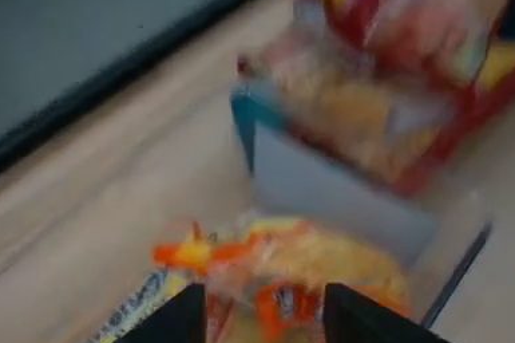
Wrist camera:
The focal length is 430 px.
[request] Determine whether the orange-yellow packets at x=284, y=275 is within 6 cm of the end-effector fingertips.
A) No B) Yes
[reply] A) No
